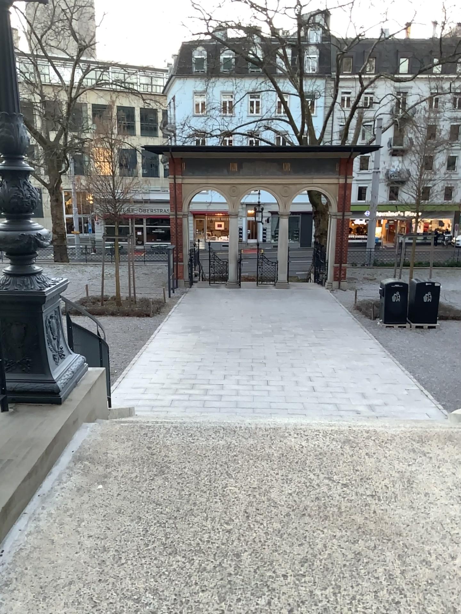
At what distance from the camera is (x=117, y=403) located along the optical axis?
160 inches

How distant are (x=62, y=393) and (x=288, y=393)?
188 centimetres

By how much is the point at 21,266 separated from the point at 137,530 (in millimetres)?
1934

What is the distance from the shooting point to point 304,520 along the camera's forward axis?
2.46 meters

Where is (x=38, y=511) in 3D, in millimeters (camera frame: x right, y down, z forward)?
(-952, 1050, 2533)

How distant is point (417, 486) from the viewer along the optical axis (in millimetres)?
2746

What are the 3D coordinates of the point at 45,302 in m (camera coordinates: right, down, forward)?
(-1.28, 0.01, 3.54)

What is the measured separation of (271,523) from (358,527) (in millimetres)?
409

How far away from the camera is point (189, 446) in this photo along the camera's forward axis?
10.5ft

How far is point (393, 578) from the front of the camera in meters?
2.11

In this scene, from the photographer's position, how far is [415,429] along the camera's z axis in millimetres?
3414

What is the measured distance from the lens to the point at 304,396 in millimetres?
4293

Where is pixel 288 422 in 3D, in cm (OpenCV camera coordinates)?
(41, 85, 356)

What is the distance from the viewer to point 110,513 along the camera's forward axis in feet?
8.25

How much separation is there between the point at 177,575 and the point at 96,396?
190 centimetres

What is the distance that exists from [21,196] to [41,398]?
134cm

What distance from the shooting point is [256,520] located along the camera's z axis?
246 centimetres

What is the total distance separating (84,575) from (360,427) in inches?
79.8
